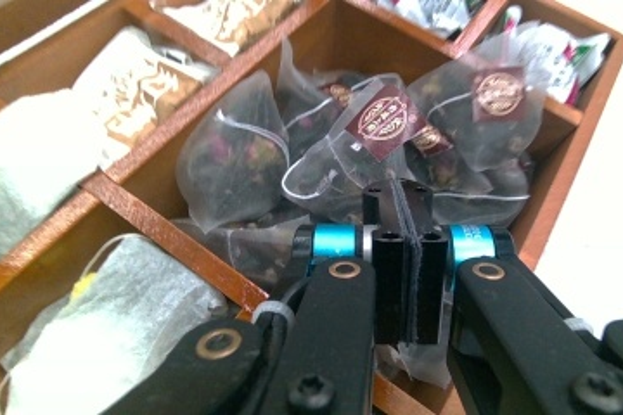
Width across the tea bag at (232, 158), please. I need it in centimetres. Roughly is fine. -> I'd say 4 centimetres.
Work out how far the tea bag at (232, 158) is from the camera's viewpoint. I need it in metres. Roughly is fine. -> Its depth is about 0.13 metres.
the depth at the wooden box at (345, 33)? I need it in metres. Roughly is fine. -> I'd say 0.18 metres.
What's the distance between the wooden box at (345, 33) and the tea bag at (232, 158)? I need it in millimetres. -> ~88 millimetres
